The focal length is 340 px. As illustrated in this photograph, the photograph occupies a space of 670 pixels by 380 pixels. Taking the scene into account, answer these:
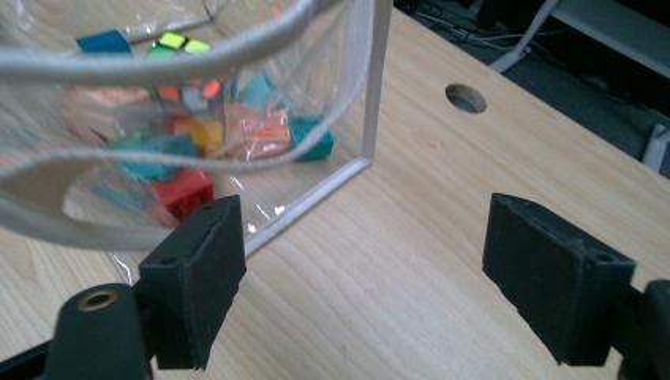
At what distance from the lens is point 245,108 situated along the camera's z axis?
28.4cm

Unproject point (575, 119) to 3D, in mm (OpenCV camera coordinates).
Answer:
(1100, -322, 1557)

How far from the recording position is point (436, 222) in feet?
0.913

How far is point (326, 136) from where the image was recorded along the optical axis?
0.929 feet

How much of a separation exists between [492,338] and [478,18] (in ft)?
6.760

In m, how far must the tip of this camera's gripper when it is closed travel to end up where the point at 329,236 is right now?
0.142

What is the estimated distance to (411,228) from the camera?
0.269m

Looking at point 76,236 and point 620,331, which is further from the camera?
point 76,236

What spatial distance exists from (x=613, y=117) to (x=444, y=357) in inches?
76.47

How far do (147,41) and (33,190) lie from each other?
29.9cm

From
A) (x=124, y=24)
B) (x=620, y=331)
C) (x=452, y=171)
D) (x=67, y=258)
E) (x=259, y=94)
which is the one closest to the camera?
(x=620, y=331)

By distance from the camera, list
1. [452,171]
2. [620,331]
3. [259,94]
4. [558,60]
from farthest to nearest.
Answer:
[558,60]
[452,171]
[259,94]
[620,331]

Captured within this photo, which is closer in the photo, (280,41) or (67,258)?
(280,41)

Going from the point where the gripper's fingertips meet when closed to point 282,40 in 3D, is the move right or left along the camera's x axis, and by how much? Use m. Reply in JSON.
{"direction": "left", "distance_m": 0.021}

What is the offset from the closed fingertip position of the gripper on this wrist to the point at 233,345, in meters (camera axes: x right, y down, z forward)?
(-0.068, 0.083, 0.086)

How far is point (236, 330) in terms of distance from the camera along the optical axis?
203mm

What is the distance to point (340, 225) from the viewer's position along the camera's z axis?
0.258 meters

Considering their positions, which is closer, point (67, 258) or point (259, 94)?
point (67, 258)

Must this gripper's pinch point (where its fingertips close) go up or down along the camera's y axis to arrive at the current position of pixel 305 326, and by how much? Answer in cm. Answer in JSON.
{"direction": "down", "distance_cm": 7.8}

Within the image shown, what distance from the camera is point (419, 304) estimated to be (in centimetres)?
23.5

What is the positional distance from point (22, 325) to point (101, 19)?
0.294 meters

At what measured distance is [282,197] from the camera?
26.1 centimetres

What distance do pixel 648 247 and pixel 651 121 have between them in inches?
75.07

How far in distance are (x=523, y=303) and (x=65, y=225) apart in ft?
0.396

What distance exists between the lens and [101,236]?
0.107m

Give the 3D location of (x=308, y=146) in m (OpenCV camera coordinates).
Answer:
(-0.020, -0.034, 0.270)

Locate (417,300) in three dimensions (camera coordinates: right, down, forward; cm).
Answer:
(5.7, 7.6, 23.7)
